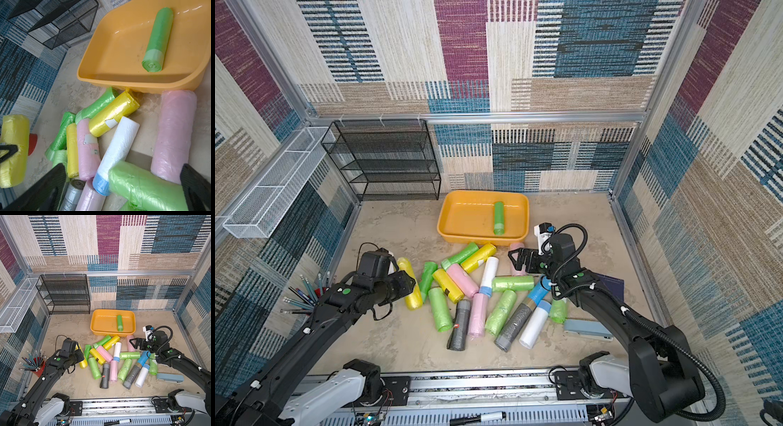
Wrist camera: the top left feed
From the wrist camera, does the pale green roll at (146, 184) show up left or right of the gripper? My answer: right.
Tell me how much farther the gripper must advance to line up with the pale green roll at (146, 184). It's 1.9 in.
